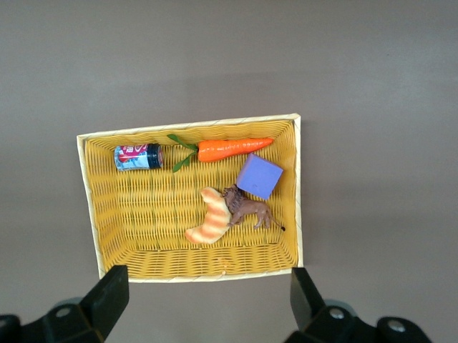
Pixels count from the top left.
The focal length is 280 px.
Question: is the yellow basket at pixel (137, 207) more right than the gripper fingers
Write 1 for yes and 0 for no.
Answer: 0

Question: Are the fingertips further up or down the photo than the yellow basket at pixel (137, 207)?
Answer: down

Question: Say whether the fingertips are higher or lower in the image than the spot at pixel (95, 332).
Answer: higher

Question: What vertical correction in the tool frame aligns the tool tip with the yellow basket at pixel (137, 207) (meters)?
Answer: 0.06 down

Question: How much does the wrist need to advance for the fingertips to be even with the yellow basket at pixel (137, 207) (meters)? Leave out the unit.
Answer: 0.40

